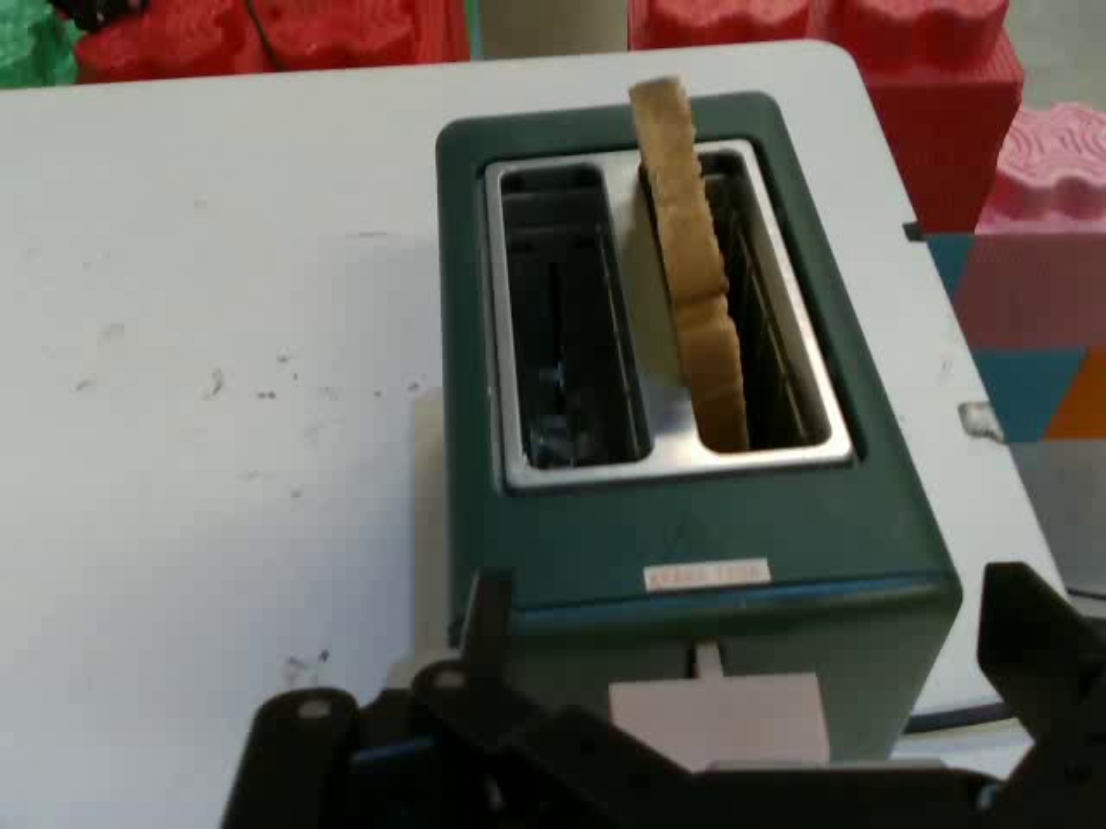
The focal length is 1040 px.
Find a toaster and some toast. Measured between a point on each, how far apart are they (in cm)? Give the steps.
Toaster: pixel (899, 534), depth ≈ 25.6 cm
Toast: pixel (692, 294), depth ≈ 27.4 cm
Difference in the image plane ≈ 7.7 cm
Depth difference = 27.4 - 25.6 = 1.8 cm
Distance = √(difference in the image plane² + depth difference²) = √(7.7² + 1.8²) = 7.9 cm
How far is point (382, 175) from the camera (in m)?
0.61
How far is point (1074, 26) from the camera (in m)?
1.84
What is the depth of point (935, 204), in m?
0.89
